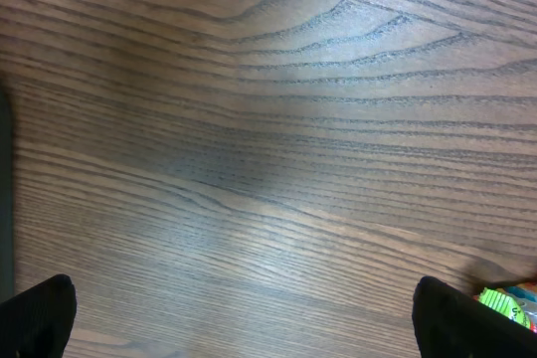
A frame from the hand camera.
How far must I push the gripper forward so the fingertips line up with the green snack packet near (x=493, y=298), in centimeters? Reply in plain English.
The forward offset of the green snack packet near (x=493, y=298) from the gripper's fingertips along the approach axis is 9.4 cm.

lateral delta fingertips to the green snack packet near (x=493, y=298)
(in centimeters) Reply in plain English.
The horizontal offset in the image from the tool tip to the green snack packet near (x=493, y=298) is 17.8 cm to the right.

